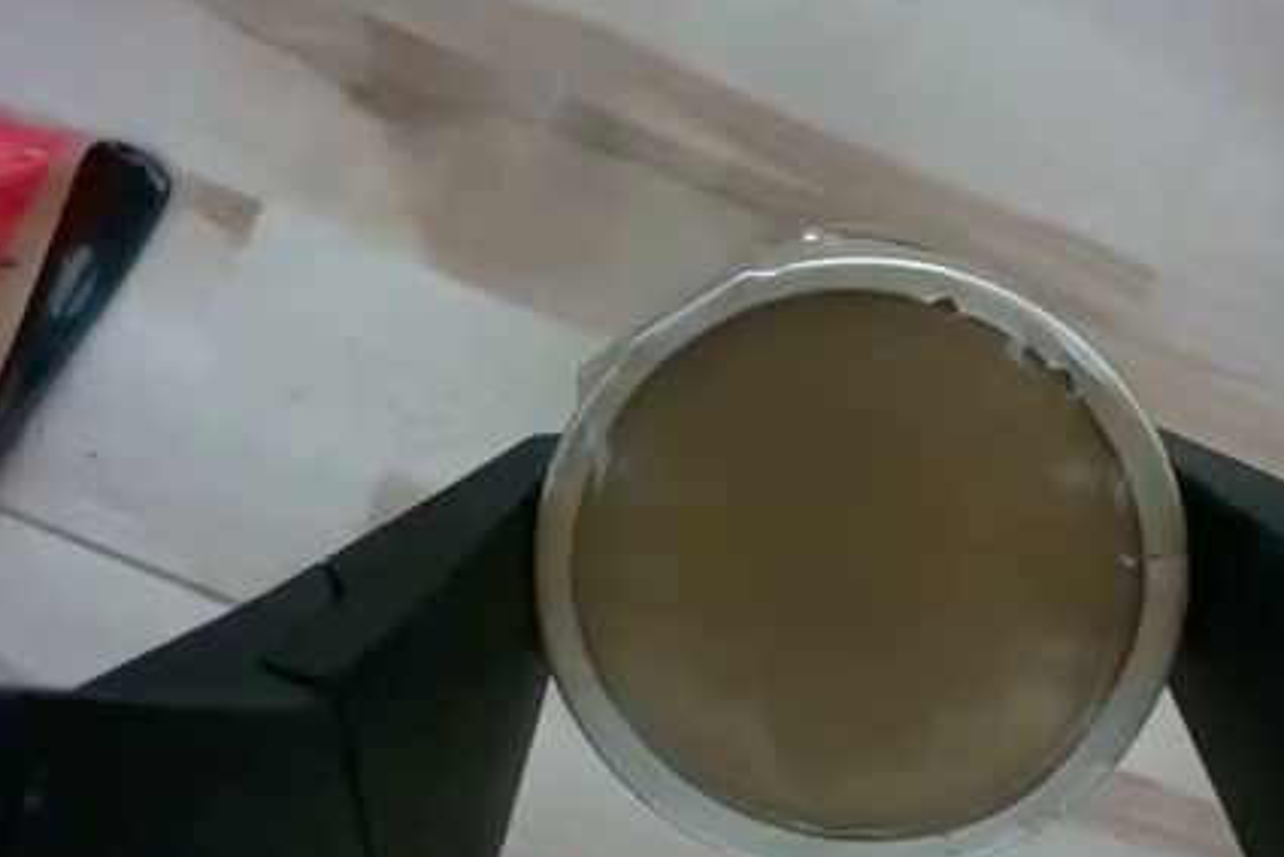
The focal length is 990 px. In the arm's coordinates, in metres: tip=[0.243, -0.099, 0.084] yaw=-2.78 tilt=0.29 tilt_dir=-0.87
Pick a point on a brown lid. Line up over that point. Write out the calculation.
Brown lid: pixel (849, 573)
Where the gripper would land: (866, 487)
Offset right in the image: about -0.002 m
Offset up in the image: about -0.002 m
Image right, in the arm's axes = (cos(yaw), sin(yaw)) = (cos(-2.78), sin(-2.78)) = (-0.935, -0.354)
Image up, in the arm's axes = (-sin(yaw), cos(yaw)) = (0.354, -0.935)
Move = offset right * image right + offset up * image up = -0.002 * (-0.935, -0.354) + (-0.002) * (0.354, -0.935) = (0.001, 0.003) m
Goal = tip + move = (0.243, -0.099) + (0.001, 0.003) = (0.244, -0.096) m
Length of the move = sqrt(0.001^2 + 0.003^2) = 0.003 m
Lined up before moving (within 0.02 m)? 0.003 < 0.02, so yes
